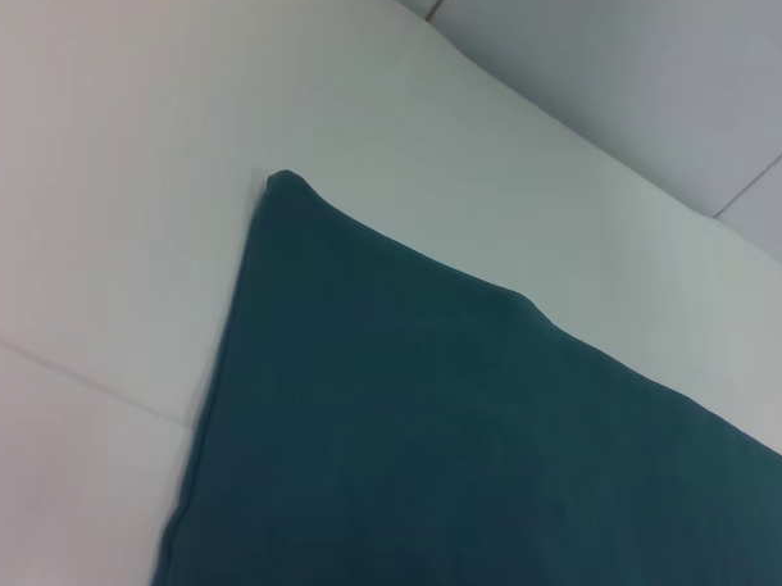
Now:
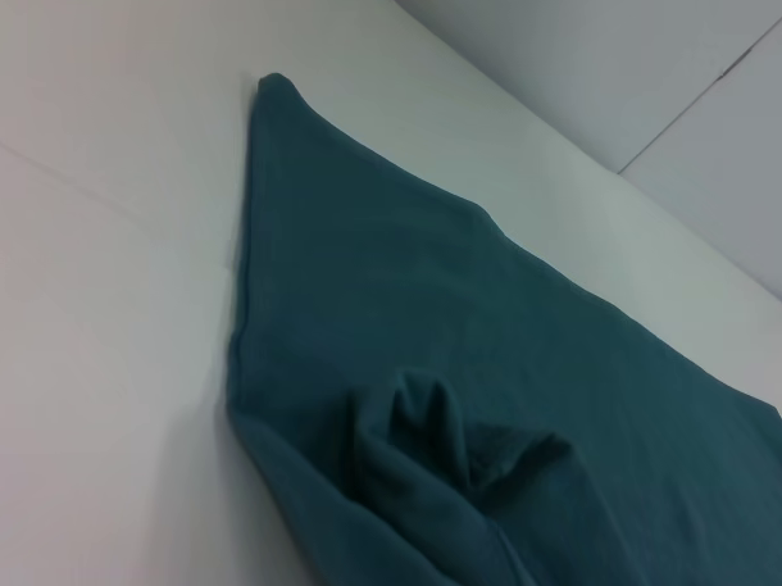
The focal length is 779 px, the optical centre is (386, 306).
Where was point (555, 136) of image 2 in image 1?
[637, 182]
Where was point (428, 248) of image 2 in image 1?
[450, 357]
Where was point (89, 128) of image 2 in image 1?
[43, 273]
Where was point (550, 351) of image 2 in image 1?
[594, 472]
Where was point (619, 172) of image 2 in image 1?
[715, 216]
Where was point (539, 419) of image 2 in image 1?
[567, 572]
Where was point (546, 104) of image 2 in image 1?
[627, 147]
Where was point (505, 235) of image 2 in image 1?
[554, 323]
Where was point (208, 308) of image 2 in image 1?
[148, 486]
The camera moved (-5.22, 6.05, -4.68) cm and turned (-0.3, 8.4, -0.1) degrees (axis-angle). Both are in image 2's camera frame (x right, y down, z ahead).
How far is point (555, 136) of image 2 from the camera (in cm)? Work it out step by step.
In image 1: (637, 182)
Lens distortion: small
Corrected for the turn = (637, 182) rotated by (0.3, -8.4, 0.1) degrees = (516, 183)
Shift in y = 183 - 136 = 47 px
Pixels from centre = 183 - 306 = -123 px
Depth = (focal length * move down - pixels from centre * move ahead) / shift = (779 * 6.05 - (-123) * (-4.68)) / 47 = (4712.95 - 575.64) / 47 = 4137.31 / 47 = 88.0 cm
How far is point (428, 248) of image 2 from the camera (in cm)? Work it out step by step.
In image 1: (450, 357)
Lens distortion: small
Corrected for the turn = (450, 357) rotated by (0.3, -8.4, 0.1) degrees = (335, 353)
Shift in y = 353 - 248 = 105 px
Pixels from centre = 353 - 306 = 47 px
Depth = (focal length * move down - pixels from centre * move ahead) / shift = (779 * 6.05 - 47 * (-4.68)) / 105 = (4712.95 - (-219.96)) / 105 = 4932.91 / 105 = 47.0 cm
